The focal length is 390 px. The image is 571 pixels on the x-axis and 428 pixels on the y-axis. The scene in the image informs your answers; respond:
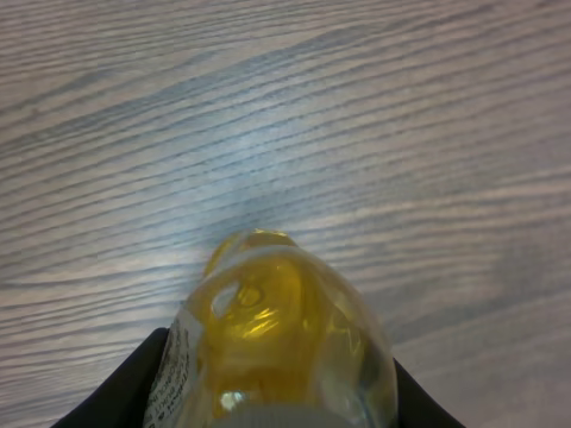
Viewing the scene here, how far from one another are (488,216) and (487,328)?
0.237ft

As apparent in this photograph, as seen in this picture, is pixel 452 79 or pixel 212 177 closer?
pixel 212 177

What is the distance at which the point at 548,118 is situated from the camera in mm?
275

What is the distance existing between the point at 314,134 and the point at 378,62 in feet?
0.22

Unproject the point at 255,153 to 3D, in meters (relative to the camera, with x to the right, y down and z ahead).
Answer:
(-0.020, -0.038, 0.245)

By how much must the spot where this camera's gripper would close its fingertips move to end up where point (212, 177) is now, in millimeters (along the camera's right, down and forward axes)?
(-37, -57, 146)

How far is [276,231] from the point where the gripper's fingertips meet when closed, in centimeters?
15.1

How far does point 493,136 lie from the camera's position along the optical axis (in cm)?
26.9

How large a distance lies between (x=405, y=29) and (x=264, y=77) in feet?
0.33

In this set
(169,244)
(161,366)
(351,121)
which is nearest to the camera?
(161,366)

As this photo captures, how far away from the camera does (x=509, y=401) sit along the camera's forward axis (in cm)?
25.8

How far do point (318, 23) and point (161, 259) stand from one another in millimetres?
184

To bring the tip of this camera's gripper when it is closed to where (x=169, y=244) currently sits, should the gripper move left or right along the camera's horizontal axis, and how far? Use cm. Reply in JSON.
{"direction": "left", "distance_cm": 6.2}

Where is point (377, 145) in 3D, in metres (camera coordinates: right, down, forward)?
(0.059, -0.044, 0.257)

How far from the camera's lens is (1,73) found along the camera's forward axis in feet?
0.74

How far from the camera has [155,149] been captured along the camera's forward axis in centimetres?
23.7

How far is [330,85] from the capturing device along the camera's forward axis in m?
0.26

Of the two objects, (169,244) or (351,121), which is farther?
(351,121)

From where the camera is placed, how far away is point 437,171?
10.30 inches

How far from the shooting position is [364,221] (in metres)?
0.25

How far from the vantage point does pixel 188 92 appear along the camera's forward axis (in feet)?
0.79

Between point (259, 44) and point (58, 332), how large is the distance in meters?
0.22

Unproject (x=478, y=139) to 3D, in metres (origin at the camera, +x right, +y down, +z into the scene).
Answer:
(0.127, -0.049, 0.267)

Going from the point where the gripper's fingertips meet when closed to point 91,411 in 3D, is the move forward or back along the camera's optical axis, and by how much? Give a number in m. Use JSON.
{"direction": "back", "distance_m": 0.039}

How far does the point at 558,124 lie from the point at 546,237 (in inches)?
3.03

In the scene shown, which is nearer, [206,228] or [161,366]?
[161,366]

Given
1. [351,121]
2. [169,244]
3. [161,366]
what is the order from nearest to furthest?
[161,366] < [169,244] < [351,121]
